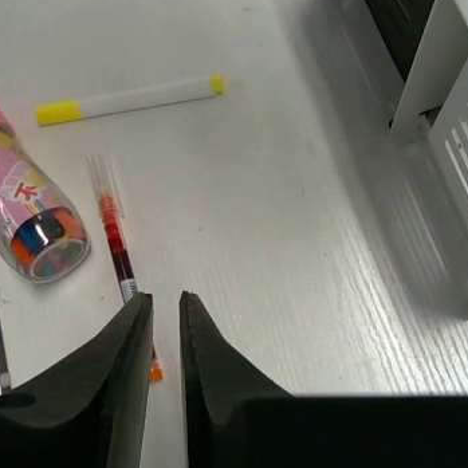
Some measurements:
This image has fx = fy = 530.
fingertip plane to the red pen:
5 in.
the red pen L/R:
Left.
